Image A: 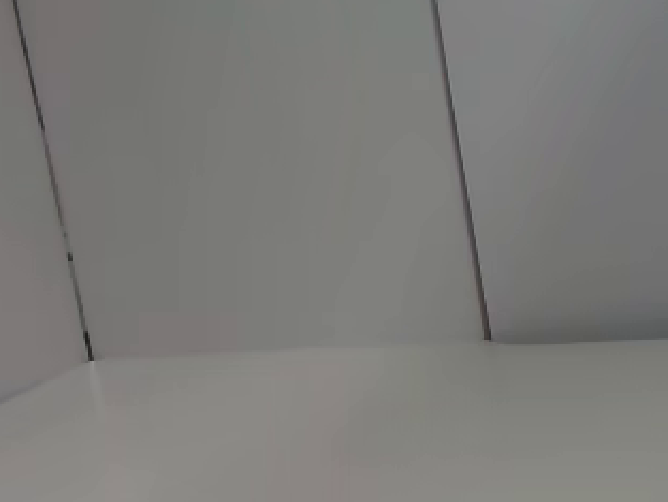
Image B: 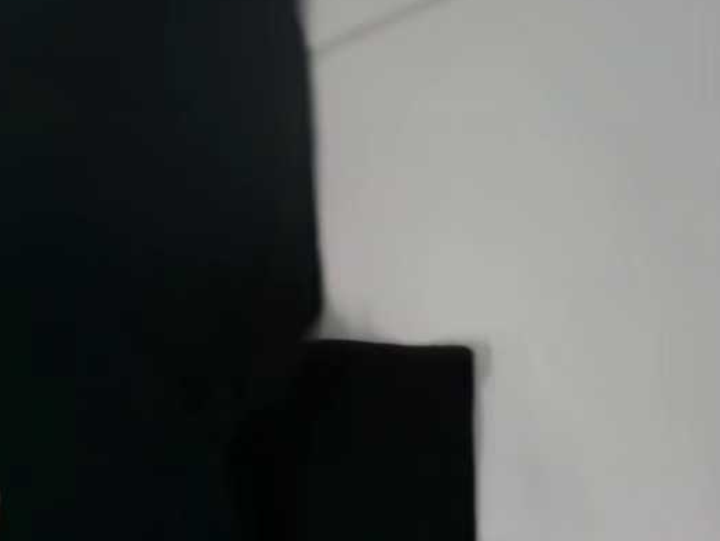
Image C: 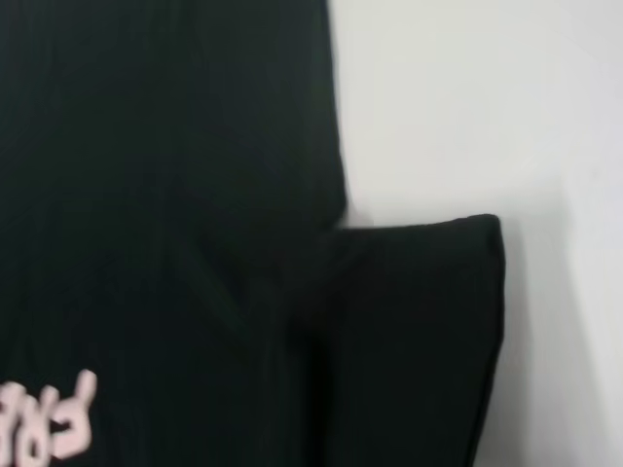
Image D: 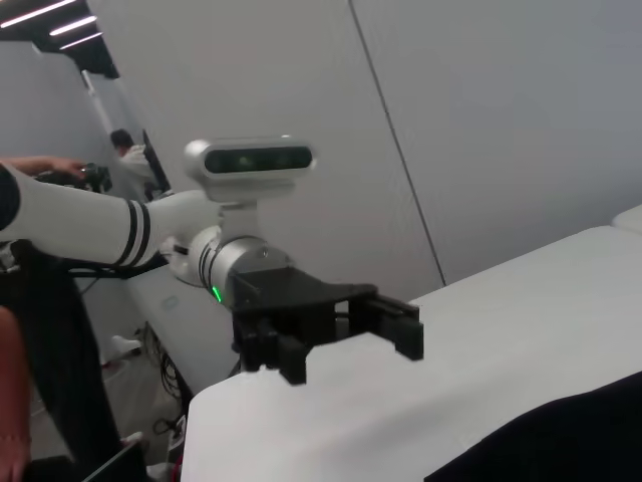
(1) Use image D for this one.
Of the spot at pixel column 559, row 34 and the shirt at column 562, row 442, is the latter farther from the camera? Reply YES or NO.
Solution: NO
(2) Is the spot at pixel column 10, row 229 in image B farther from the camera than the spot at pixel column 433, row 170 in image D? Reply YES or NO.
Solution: NO
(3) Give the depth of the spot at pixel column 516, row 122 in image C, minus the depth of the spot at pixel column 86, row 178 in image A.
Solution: -883 millimetres
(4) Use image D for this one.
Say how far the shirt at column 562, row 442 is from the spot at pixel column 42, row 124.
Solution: 3140 millimetres
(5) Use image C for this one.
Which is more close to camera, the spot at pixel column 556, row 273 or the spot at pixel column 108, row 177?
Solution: the spot at pixel column 556, row 273
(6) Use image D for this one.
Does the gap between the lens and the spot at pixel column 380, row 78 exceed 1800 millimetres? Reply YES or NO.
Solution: NO
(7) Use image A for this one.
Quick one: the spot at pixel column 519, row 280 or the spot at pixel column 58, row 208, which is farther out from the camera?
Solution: the spot at pixel column 58, row 208
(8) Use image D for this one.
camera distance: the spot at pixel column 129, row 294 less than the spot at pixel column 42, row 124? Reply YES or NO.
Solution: YES
